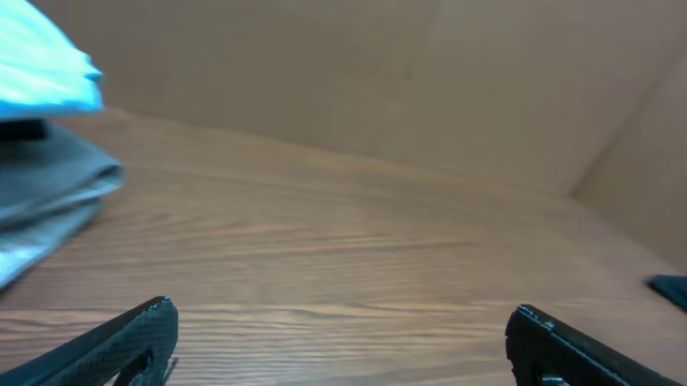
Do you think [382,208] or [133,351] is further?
[382,208]

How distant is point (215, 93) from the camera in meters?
0.545

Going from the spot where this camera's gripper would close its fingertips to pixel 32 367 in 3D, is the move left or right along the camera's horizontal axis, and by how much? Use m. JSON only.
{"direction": "left", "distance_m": 0.051}

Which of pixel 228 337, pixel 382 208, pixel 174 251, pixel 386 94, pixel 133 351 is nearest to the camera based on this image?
pixel 133 351

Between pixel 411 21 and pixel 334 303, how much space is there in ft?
1.552

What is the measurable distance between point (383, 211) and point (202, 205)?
0.260m

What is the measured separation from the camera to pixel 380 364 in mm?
298

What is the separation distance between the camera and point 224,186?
1.449 feet

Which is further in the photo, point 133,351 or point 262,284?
point 262,284

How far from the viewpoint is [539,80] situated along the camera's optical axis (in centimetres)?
73.1

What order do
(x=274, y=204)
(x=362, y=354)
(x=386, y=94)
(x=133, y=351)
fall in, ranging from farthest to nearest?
1. (x=386, y=94)
2. (x=274, y=204)
3. (x=362, y=354)
4. (x=133, y=351)

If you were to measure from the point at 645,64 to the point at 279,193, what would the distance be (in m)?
0.893

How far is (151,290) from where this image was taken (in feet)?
0.922

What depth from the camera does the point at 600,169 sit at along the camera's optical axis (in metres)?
0.955

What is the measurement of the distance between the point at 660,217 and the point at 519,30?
23.45 inches

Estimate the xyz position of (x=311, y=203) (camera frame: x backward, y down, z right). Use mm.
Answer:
(-479, 12, -45)

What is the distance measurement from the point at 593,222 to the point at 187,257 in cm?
93.9

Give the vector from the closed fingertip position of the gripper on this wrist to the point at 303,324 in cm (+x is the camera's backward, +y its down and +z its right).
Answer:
(-21.1, 8.1, -3.6)

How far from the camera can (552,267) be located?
0.571 meters

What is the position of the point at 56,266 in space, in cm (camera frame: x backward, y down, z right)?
(-26.9, 5.6, -22.5)

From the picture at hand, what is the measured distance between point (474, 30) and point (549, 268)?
0.430 m

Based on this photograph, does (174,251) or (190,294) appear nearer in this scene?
(190,294)

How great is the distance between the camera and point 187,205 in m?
0.384

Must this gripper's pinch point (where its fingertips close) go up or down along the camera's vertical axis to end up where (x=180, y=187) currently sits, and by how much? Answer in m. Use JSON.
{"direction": "up", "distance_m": 0.042}

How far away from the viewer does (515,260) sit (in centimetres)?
54.7

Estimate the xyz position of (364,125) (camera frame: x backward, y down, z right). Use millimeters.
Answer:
(-662, -129, 37)

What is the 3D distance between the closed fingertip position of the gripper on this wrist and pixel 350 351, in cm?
22.8
